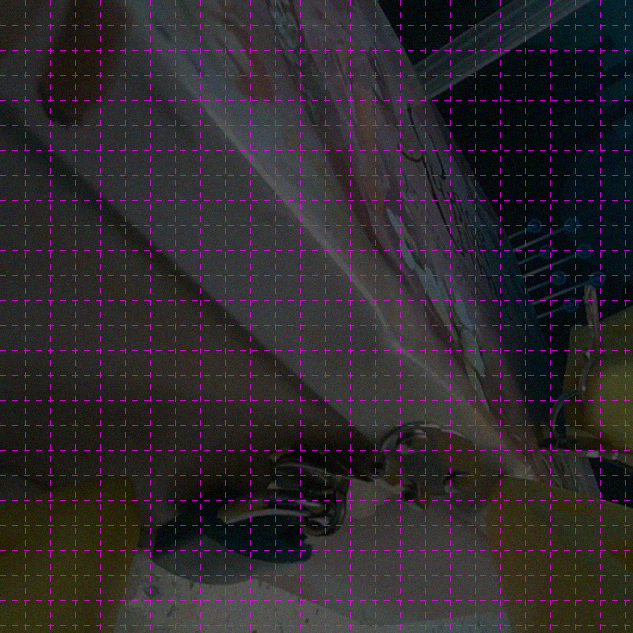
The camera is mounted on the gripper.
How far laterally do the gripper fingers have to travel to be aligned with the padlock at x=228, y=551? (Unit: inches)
Left 0.6 inches.
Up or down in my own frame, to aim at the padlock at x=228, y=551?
Down.
